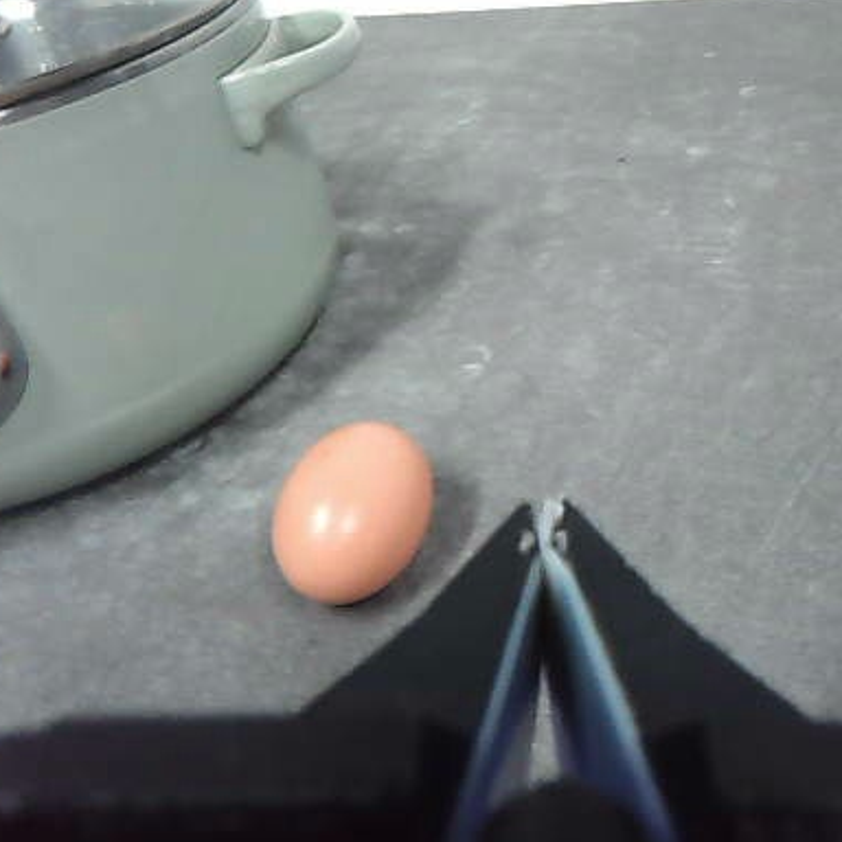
Query: Find the true width of the egg. I need it in metres. No need to be exact.
Result: around 0.04 metres
Query: What's the 3D distance the egg at [354, 509] to the pot at [27, 253]? I need it in metres. No need to be exact.
Result: around 0.12 metres
Query: Please tell me the depth of the egg as seen from the camera. I need it in metres. No need to be exact.
Result: around 0.28 metres
